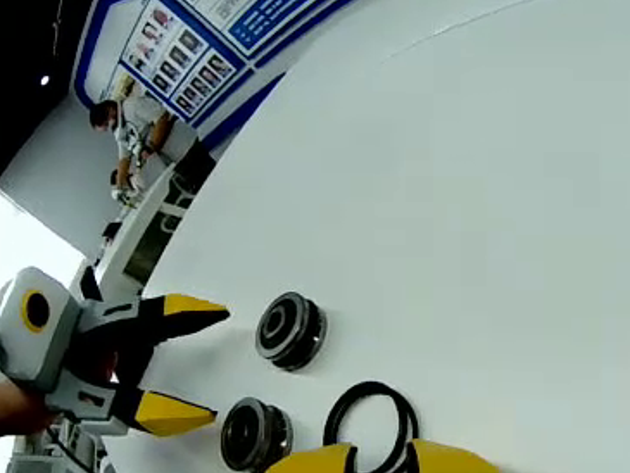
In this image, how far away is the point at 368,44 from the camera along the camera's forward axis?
557 millimetres

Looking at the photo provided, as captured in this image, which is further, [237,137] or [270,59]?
[270,59]

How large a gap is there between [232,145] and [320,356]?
679 mm

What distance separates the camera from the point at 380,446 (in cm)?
13.1

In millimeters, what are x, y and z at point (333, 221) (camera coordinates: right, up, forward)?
(13, 11, 263)

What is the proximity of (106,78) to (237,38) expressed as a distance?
1.837 metres

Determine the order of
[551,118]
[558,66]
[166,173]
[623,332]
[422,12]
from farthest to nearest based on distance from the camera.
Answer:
[166,173] > [422,12] > [558,66] > [551,118] > [623,332]

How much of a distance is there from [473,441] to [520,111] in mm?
188

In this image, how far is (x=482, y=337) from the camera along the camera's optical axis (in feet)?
0.421

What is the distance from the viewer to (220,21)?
234.2 cm

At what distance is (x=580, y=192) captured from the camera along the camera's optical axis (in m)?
0.130

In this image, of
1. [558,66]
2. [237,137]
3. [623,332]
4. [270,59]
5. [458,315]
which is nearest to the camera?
[623,332]

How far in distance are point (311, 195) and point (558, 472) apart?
27.5 centimetres

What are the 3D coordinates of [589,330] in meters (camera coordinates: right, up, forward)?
(0.093, -0.031, 0.097)

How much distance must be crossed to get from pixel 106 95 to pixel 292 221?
4.252 m

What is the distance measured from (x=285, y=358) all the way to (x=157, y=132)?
225.6 cm

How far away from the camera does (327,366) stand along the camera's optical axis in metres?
0.181

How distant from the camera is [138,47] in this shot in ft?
9.008

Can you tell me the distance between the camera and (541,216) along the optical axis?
0.140m

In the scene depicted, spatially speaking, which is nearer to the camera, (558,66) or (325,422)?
(325,422)

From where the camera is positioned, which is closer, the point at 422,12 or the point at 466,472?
the point at 466,472

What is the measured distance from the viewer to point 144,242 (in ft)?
7.480

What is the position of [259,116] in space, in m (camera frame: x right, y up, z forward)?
(-0.127, 0.261, 0.766)
